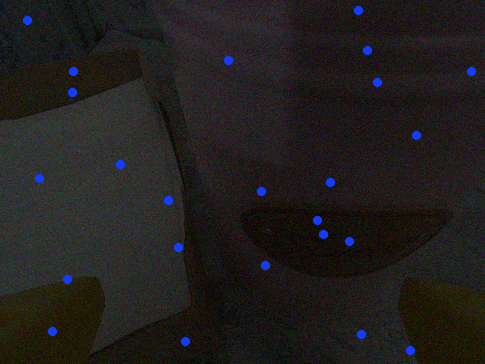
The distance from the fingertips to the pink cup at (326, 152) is 5.5 cm.
